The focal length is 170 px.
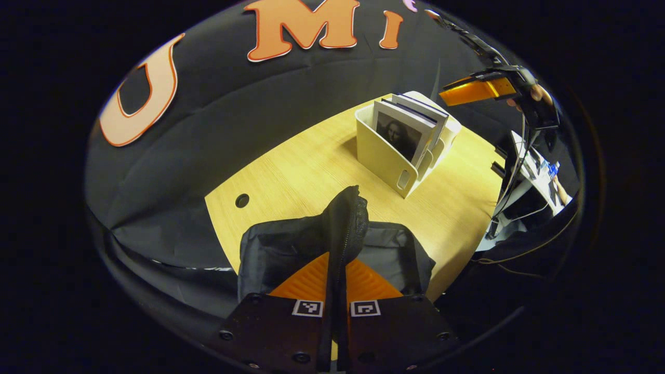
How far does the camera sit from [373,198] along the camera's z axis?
475mm

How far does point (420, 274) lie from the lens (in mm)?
304

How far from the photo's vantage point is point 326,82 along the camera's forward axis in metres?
0.475

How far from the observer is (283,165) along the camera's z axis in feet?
1.880

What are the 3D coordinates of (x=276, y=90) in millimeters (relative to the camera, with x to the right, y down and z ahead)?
(-168, -346, 396)

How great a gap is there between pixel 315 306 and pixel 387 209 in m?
0.423

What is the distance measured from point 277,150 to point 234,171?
19.5 cm

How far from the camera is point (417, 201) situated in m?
0.456

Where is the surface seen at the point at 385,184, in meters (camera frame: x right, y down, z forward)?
(0.168, -0.022, 0.499)

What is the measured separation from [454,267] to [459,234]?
11.8cm

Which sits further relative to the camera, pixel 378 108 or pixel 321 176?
pixel 321 176

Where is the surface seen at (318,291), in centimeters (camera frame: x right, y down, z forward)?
(-0.8, 6.7, 8.1)

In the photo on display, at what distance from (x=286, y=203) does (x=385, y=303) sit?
45.7 cm

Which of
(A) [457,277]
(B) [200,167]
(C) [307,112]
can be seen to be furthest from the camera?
(C) [307,112]

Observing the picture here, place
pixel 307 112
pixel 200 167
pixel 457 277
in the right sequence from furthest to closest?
1. pixel 307 112
2. pixel 200 167
3. pixel 457 277

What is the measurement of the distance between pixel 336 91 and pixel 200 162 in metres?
0.573

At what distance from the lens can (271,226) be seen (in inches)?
15.43

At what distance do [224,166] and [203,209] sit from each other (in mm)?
249

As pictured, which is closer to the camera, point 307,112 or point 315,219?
point 315,219

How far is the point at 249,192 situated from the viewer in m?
0.524

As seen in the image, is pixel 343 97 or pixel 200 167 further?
pixel 343 97

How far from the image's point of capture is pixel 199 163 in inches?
16.36

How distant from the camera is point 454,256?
34.9cm
